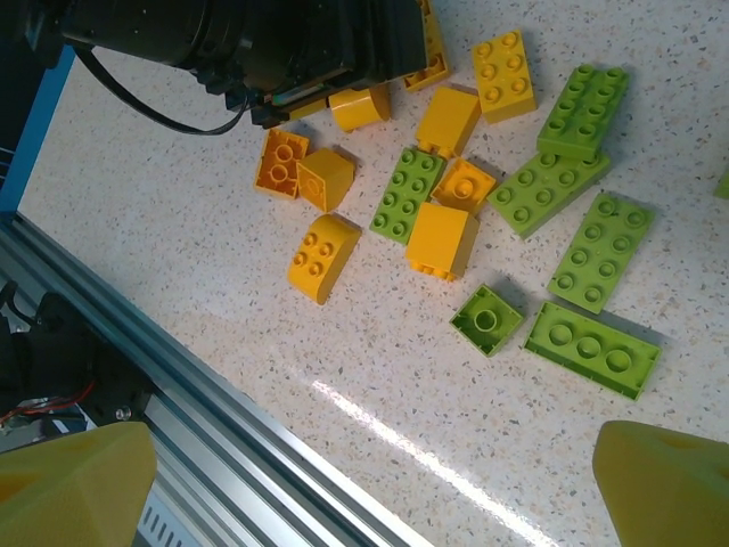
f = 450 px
> Must the end effector translate rightward to align with the green bricks at (591, 348)?
yes
> How far is the metal frame rail at (171, 388) from the end of the gripper fingers?
approx. 36.6 centimeters
> How far away along the pointing direction is the green bricks at (591, 348) from the gripper fingertips?
approx. 14.0 centimeters
